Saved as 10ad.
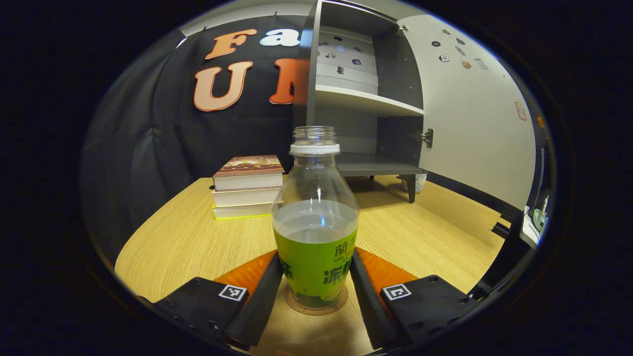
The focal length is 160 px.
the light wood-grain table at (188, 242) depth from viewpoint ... 21.8cm
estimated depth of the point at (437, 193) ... 51.1cm
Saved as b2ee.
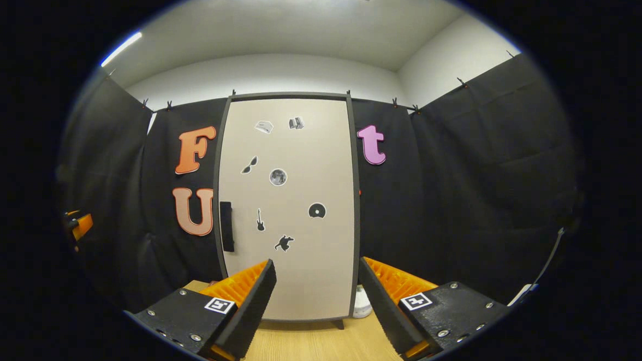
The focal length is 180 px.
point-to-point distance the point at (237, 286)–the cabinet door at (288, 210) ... 31.4cm
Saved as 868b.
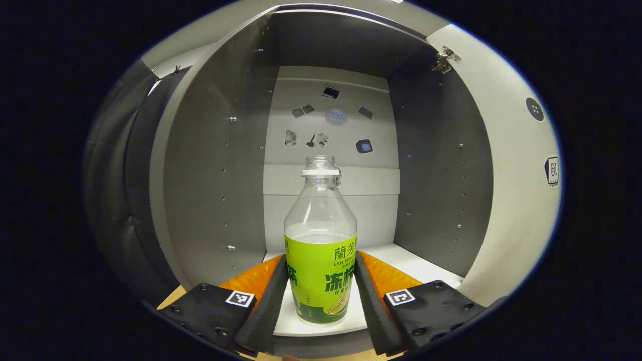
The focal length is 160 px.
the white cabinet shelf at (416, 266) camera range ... 23.9cm
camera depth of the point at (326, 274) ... 9.7cm
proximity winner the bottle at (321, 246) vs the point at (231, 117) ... the bottle at (321, 246)
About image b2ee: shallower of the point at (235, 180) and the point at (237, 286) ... the point at (237, 286)
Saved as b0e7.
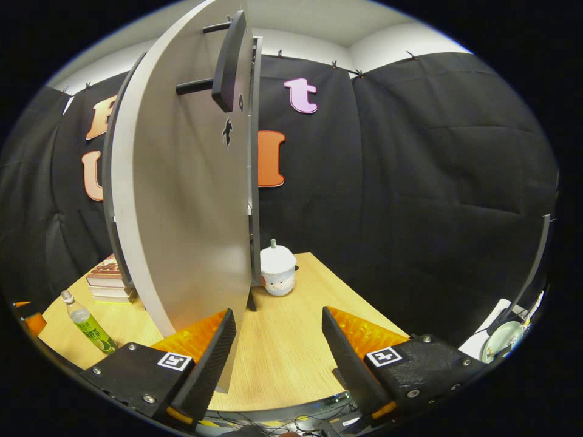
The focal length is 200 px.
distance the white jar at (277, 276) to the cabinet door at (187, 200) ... 46.5cm
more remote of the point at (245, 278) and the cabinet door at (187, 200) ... the point at (245, 278)
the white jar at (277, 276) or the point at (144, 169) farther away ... the white jar at (277, 276)
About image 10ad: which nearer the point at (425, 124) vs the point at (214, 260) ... the point at (214, 260)
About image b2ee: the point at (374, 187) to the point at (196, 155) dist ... 109.8cm
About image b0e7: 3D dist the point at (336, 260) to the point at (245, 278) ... 78.2cm
